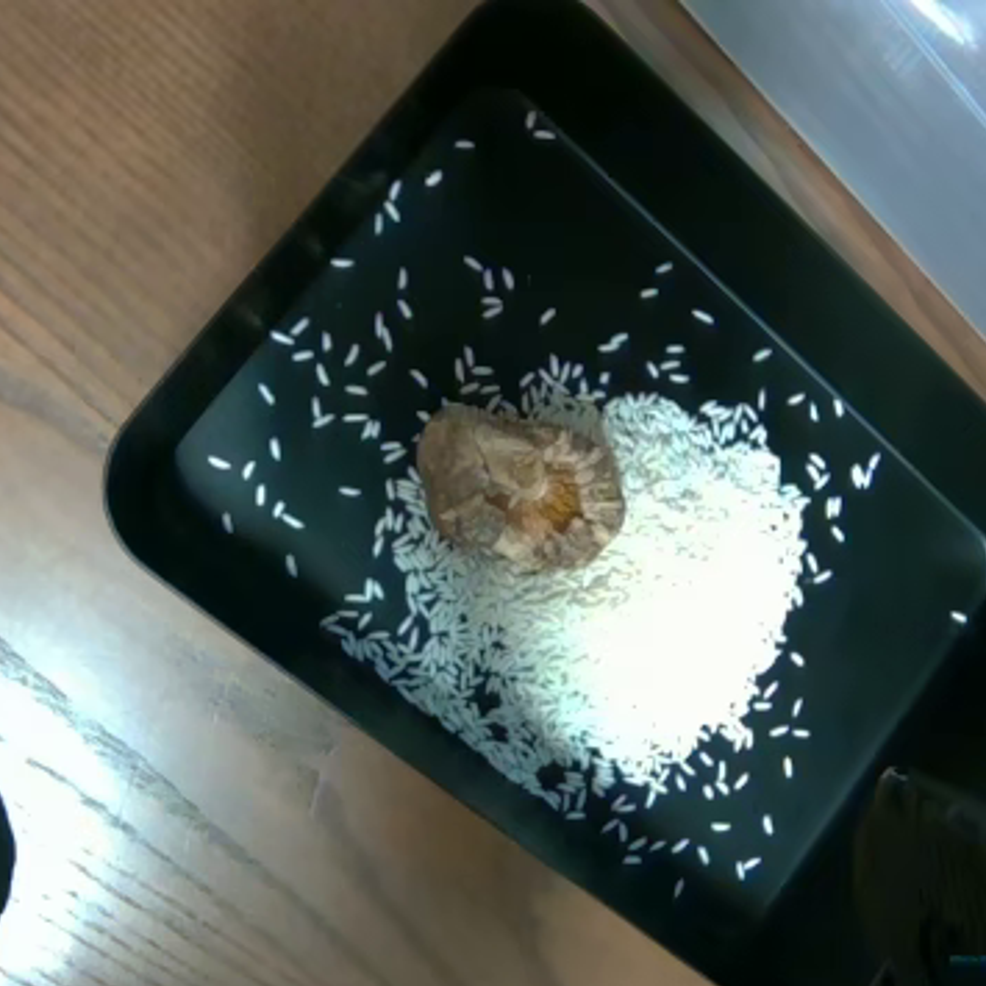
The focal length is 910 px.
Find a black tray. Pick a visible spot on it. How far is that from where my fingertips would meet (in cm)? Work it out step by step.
Where the fingertips would meet: at (427, 820), depth ≈ 9.5 cm
Black tray: at (576, 206), depth ≈ 28.2 cm
Ahead = object depth − fingertip depth = 28.2 − 9.5 = 18.7 cm
Right of the fingertips ≈ 4.5 cm
Down from the fingertips ≈ -12.6 cm
Straight-line distance = √(ahead² + right² + down²) = √(18.7² + 4.5² + (-12.6)²) = 23.0 cm
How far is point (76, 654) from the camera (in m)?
0.257
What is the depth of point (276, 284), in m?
0.259
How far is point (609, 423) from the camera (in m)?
0.286
